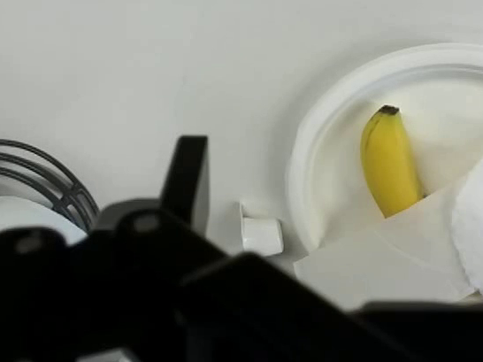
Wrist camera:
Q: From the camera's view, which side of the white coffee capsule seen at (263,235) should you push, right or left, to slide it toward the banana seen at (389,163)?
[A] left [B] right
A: A
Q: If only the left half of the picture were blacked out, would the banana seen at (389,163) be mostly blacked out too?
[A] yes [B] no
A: B
